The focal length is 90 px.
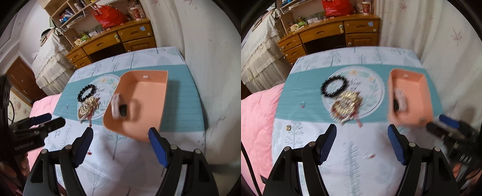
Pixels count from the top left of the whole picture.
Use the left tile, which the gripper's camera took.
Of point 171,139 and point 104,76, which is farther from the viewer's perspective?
point 104,76

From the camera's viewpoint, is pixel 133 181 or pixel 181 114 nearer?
pixel 133 181

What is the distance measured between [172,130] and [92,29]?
169.5 cm

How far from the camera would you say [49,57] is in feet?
3.51

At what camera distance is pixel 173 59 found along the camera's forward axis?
282 millimetres

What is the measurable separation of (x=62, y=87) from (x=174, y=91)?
6.201 ft

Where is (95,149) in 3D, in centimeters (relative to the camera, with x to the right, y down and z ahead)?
(-7.0, 12.5, 22.8)

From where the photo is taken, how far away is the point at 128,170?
0.17 meters

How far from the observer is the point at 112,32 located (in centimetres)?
73.5

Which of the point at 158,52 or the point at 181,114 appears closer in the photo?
the point at 181,114

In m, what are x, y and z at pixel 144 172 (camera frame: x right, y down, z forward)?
(0.051, 0.146, 0.153)

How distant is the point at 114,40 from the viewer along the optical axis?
0.82 m

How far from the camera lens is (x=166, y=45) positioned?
483 millimetres

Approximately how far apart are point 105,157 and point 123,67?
0.33 metres

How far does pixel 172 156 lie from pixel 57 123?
0.17 metres

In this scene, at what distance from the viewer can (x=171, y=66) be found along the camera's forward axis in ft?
0.89

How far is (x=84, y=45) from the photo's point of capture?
2.963 feet
